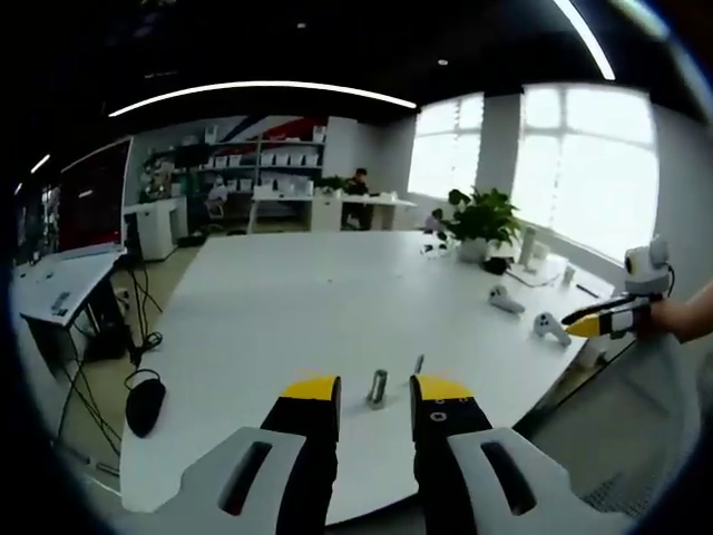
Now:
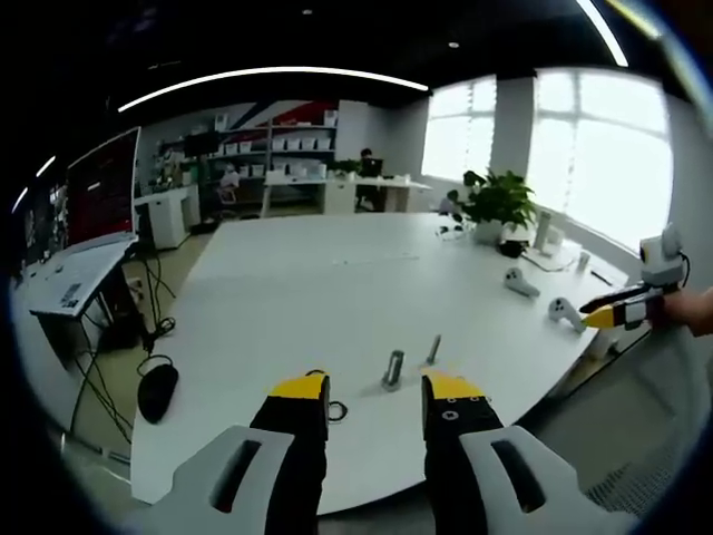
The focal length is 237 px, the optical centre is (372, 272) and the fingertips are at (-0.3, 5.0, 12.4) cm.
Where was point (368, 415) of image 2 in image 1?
[354, 432]
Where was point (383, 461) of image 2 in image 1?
[372, 475]
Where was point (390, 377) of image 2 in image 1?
[374, 395]
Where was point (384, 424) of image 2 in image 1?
[371, 440]
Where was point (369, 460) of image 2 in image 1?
[357, 474]
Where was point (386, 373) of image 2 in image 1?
[370, 392]
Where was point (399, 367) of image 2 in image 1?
[383, 386]
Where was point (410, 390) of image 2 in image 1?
[395, 407]
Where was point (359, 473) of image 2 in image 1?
[353, 487]
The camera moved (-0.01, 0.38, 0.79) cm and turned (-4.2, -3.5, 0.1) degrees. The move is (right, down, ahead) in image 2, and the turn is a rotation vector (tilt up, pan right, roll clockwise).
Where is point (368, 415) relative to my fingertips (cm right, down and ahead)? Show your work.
Match in image 1: (354, 432)
Lens distortion: too large to triangulate
Depth ≈ 27.8 cm
Right of the camera ≈ -0.6 cm
Down from the camera ≈ 19.2 cm
From the fingertips = (right, down, depth) - fingertips = (-0.6, 19.2, 27.8) - (-0.3, 5.0, 12.4) = (-0.3, 14.2, 15.4) cm
Would the fingertips close on that exact spot? no
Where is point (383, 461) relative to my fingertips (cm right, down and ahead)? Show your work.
Match in image 1: (372, 475)
Lens distortion: too large to triangulate
Depth ≈ 21.6 cm
Right of the camera ≈ 1.3 cm
Down from the camera ≈ 22.6 cm
From the fingertips = (right, down, depth) - fingertips = (1.3, 22.6, 21.6) - (-0.3, 5.0, 12.4) = (1.6, 17.6, 9.2) cm
Would the fingertips close on that exact spot? no
